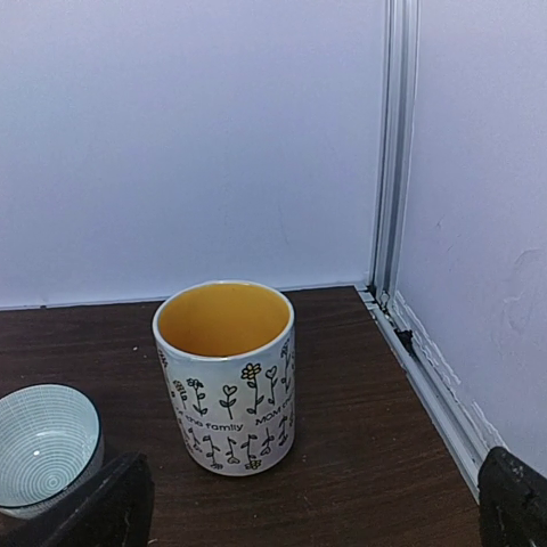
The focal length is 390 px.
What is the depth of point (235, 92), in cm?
40.8
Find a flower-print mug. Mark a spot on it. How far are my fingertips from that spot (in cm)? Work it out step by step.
Where the fingertips would meet: at (313, 478), depth ≈ 9.2 cm
Flower-print mug: at (225, 333), depth ≈ 27.5 cm
Forward = object depth - fingertip depth = 27.5 - 9.2 = 18.3 cm
Right of the fingertips ≈ -6.2 cm
Down from the fingertips ≈ -0.9 cm
Straight-line distance = √(forward² + right² + down²) = √(18.3² + (-6.2)² + (-0.9)²) = 19.3 cm
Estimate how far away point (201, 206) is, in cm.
45.8
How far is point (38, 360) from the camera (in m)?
0.347
